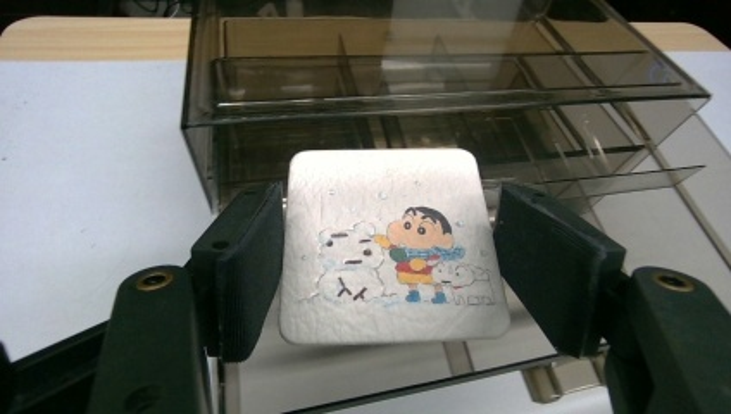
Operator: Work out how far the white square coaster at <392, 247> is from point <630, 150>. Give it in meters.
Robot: I'd say 0.185 m.
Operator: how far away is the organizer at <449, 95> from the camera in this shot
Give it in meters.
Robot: Maybe 0.153 m.
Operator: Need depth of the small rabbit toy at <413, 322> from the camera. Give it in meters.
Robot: I'd need a view that shows the small rabbit toy, and this one doesn't.
